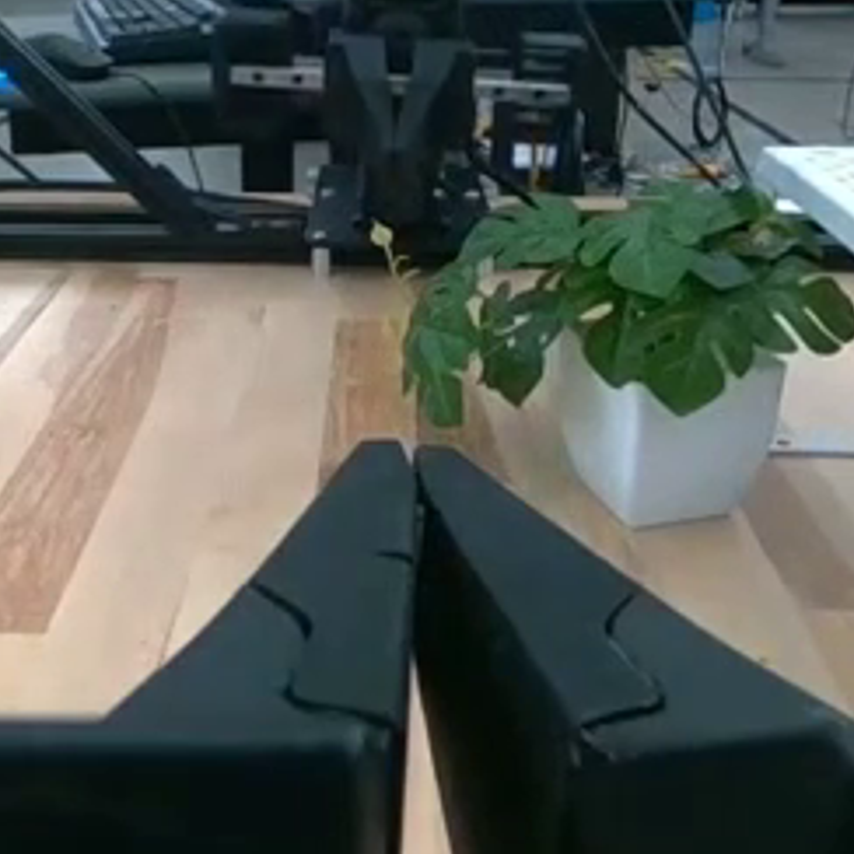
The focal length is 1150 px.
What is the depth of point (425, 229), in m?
0.751
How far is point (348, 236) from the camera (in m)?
0.747
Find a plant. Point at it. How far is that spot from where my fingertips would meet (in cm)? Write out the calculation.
Where the fingertips would meet: at (413, 494), depth ≈ 10.9 cm
Plant: at (687, 285), depth ≈ 39.4 cm
Ahead = object depth − fingertip depth = 39.4 − 10.9 = 28.5 cm
Right of the fingertips ≈ 12.2 cm
Down from the fingertips ≈ -2.3 cm
Distance = √(ahead² + right² + down²) = √(28.5² + 12.2² + (-2.3)²) = 31.1 cm
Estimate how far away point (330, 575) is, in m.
0.077
